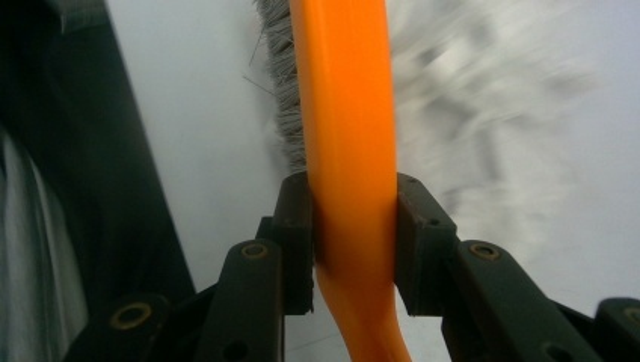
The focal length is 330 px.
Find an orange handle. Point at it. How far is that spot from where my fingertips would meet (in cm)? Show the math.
Where the fingertips would meet: pixel (345, 199), depth ≈ 11.2 cm
Orange handle: pixel (340, 38), depth ≈ 7.8 cm
Forward = object depth − fingertip depth = 7.8 − 11.2 = -3.4 cm
Right of the fingertips ≈ -0.4 cm
Down from the fingertips ≈ -4.0 cm
Total distance = √(forward² + right² + down²) = √((-3.4)² + (-0.4)² + (-4.0)²) = 5.3 cm
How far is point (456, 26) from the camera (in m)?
0.189
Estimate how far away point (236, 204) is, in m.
0.190
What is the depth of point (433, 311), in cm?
7.9
